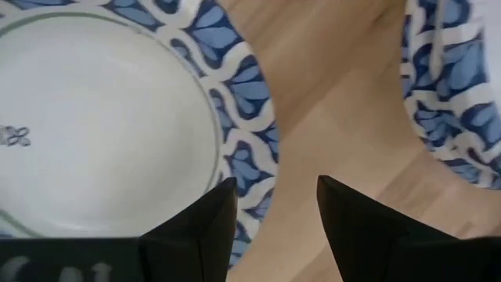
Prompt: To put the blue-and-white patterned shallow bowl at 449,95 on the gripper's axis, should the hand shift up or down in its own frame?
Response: up

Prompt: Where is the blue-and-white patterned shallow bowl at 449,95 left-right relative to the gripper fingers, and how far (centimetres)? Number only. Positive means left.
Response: -7.4

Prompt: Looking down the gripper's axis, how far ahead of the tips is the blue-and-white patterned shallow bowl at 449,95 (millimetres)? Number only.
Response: 11

